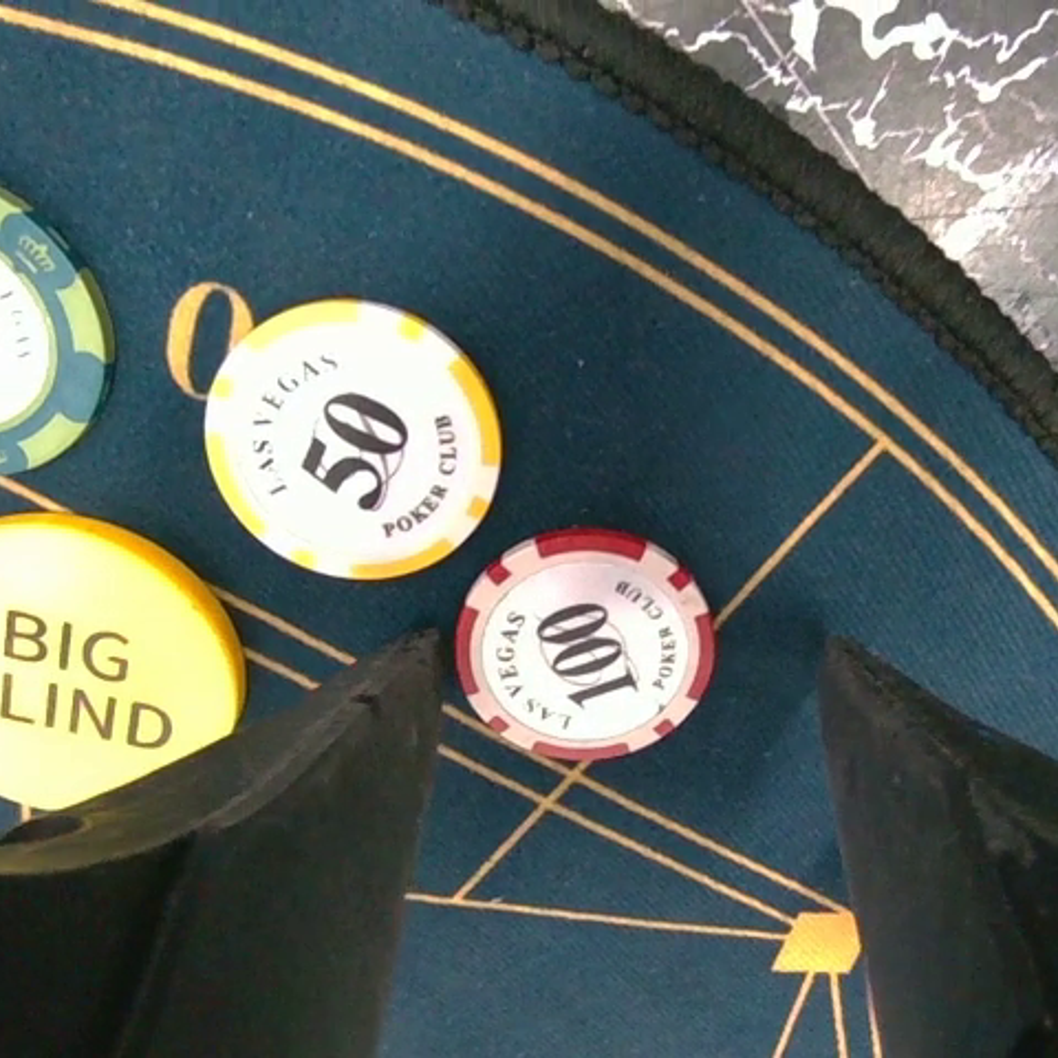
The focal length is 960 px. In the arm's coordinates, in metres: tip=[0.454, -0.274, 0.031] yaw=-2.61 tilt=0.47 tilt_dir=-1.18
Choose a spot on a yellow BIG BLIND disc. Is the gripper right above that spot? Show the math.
Yellow BIG BLIND disc: at (56, 633)
Going straight down, the gripper lands at: (624, 651)
Offset right in the image: about -0.083 m
Offset up in the image: about 0.008 m
Image right, in the arm's axes = (cos(yaw), sin(yaw)) = (cos(-2.61), sin(-2.61)) = (-0.862, -0.507)
Image up, in the arm's axes = (-sin(yaw), cos(yaw)) = (0.507, -0.862)
Move = offset right * image right + offset up * image up = -0.083 * (-0.862, -0.507) + 0.008 * (0.507, -0.862) = (0.076, 0.035) m
Target = tip + move = (0.454, -0.274) + (0.076, 0.035) = (0.530, -0.239) m
Length of the move = sqrt(0.076^2 + 0.035^2) = 0.084 m
Lined up (within 0.02 m)? 0.084 >= 0.02, so no
